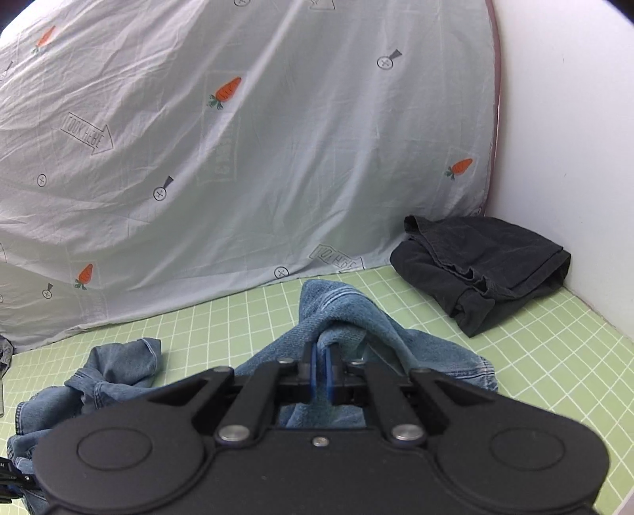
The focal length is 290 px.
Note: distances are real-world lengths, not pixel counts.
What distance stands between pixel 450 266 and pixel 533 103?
396 mm

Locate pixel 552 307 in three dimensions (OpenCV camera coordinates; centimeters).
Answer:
(42.0, 6.2, 41.7)

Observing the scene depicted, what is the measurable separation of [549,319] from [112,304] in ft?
2.924

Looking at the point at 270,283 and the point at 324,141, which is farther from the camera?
the point at 270,283

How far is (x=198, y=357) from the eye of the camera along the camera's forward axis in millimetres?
444

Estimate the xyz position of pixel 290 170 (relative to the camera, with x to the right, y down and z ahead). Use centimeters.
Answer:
(-6.2, -19.3, 52.7)

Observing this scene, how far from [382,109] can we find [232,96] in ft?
0.886

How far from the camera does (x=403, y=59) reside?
0.421 m

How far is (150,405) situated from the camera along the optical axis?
0.189 feet

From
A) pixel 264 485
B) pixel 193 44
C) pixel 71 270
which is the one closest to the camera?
pixel 264 485

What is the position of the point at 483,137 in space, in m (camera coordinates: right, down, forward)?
(0.343, -0.292, 0.516)

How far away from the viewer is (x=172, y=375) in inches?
16.20

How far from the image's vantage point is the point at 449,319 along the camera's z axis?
450 mm

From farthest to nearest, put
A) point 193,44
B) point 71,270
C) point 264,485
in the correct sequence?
point 71,270, point 193,44, point 264,485

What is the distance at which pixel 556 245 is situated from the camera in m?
0.444

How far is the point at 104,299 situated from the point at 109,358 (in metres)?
0.268

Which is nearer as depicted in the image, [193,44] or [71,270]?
[193,44]

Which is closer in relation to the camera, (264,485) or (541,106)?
(264,485)

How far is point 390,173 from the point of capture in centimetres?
53.4

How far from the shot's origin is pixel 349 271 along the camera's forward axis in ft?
2.029

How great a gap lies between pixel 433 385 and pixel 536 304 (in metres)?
0.509

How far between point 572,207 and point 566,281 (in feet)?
0.501

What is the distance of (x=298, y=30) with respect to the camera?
0.390 meters
